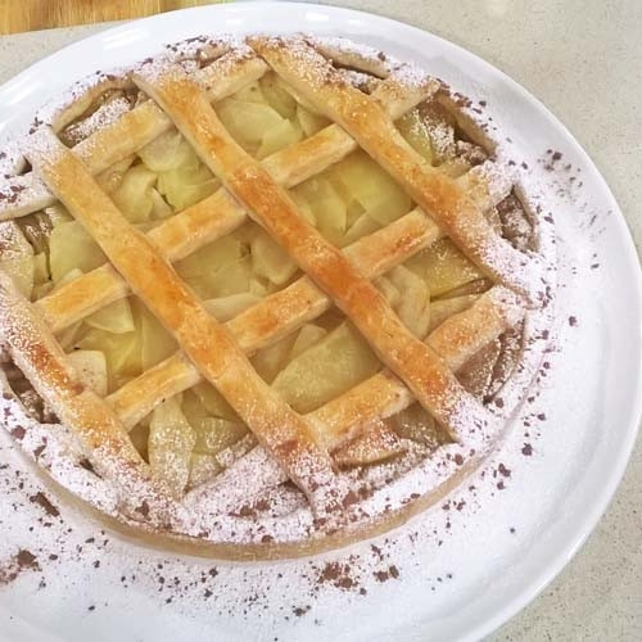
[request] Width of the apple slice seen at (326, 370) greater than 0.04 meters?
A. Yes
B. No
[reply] B
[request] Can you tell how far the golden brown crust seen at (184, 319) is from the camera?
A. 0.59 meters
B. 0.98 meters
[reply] A
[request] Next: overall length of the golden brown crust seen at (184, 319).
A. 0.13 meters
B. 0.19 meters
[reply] B
